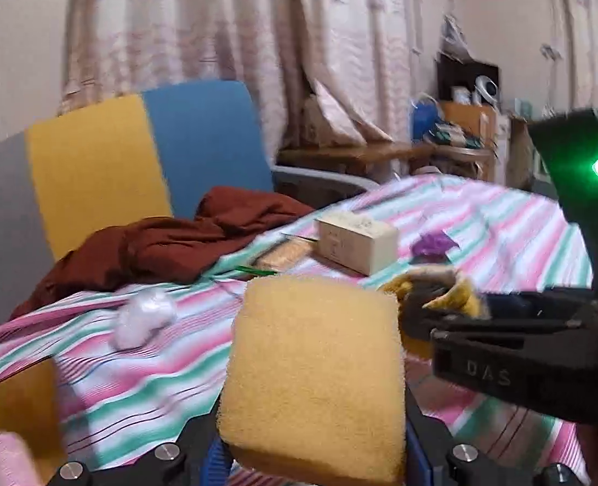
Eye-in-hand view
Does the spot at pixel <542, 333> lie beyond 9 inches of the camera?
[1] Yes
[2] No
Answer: [2] No
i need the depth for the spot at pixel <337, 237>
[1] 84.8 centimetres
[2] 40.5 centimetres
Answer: [2] 40.5 centimetres
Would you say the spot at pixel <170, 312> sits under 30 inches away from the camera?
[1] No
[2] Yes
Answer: [2] Yes
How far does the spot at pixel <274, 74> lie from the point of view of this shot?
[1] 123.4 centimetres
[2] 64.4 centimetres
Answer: [1] 123.4 centimetres
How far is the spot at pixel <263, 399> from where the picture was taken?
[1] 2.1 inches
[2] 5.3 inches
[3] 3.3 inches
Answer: [3] 3.3 inches
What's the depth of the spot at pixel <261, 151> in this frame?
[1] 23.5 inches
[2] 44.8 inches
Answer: [2] 44.8 inches
